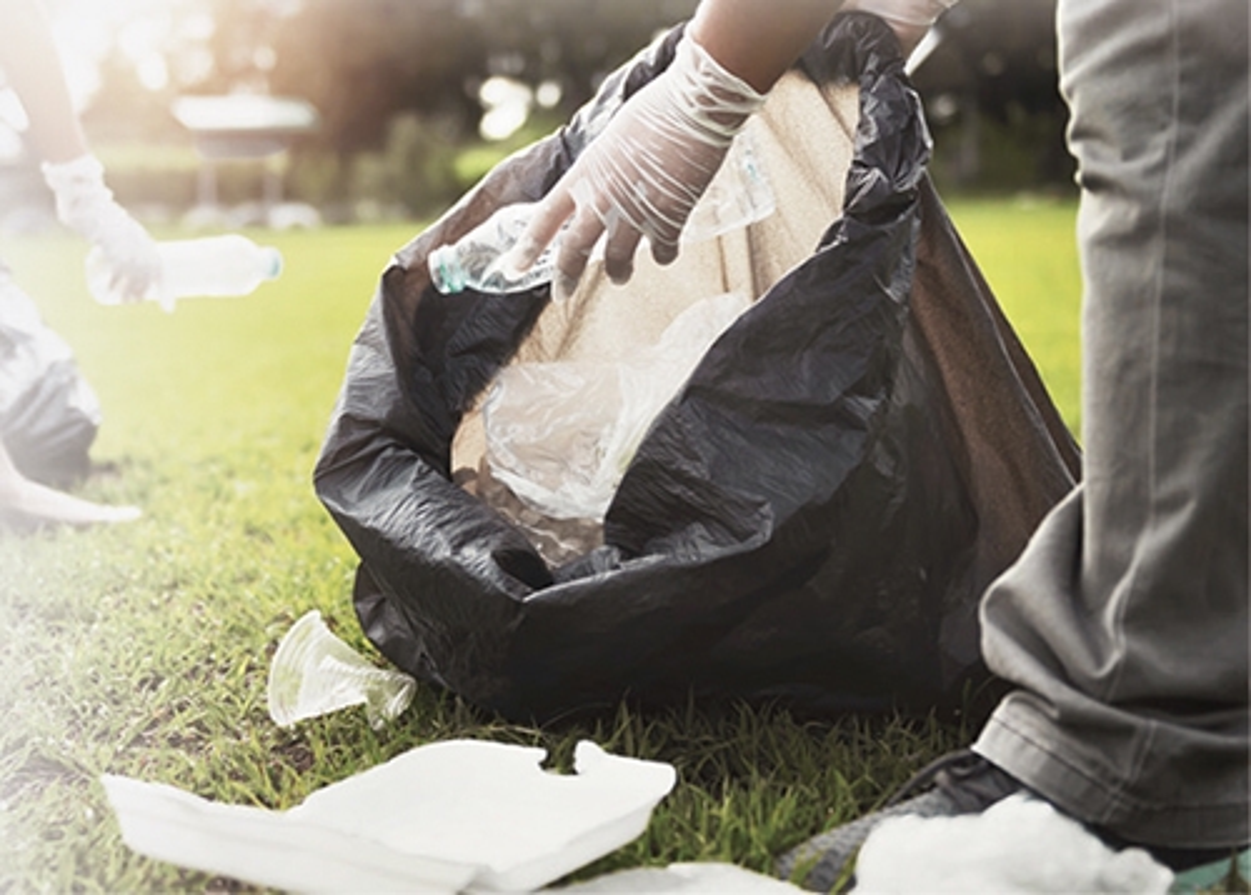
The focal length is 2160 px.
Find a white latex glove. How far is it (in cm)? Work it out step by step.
Location: (644, 168)
Edge pixels: (524, 268), (729, 73)
Apparent span = √((729 - 524)² + (268 - 73)²) = 283 px
Actual span ≈ 17.3 cm
Depth = focal length · actual span / apparent span = 2160 · 17.3 / 283 = 132.0 cm
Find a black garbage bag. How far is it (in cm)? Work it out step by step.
Location: (751, 451)
Edge pixels: (361, 593), (1007, 323)
Apparent span = √((1007 - 361)² + (593 - 323)²) = 700 px
Actual span ≈ 42.9 cm
Depth = focal length · actual span / apparent span = 2160 · 42.9 / 700 = 132.4 cm
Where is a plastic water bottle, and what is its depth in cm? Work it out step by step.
Location: (511, 221)
Edge pixels: (431, 273), (766, 186)
Apparent span = √((766 - 431)² + (273 - 186)²) = 346 px
Actual span ≈ 23.2 cm
Depth = focal length · actual span / apparent span = 2160 · 23.2 / 346 = 144.8 cm
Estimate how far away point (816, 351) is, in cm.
128.5
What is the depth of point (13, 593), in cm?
171.1
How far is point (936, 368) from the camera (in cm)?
136.5
